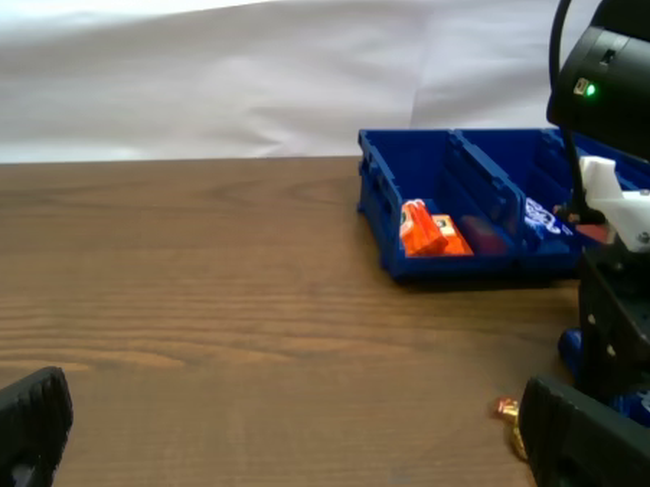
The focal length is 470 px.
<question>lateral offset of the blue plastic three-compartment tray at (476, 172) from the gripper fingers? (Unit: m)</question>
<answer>Probably 0.147 meters right.</answer>
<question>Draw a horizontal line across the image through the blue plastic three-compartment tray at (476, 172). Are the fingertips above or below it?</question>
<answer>In the image, the fingertips are below the blue plastic three-compartment tray at (476, 172).</answer>
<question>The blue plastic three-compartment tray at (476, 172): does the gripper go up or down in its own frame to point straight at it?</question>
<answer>To aim directly at the blue plastic three-compartment tray at (476, 172), the end effector must shift, in its own frame, down.</answer>
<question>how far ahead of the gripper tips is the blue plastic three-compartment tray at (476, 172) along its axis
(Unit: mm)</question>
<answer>The blue plastic three-compartment tray at (476, 172) is 328 millimeters ahead.</answer>
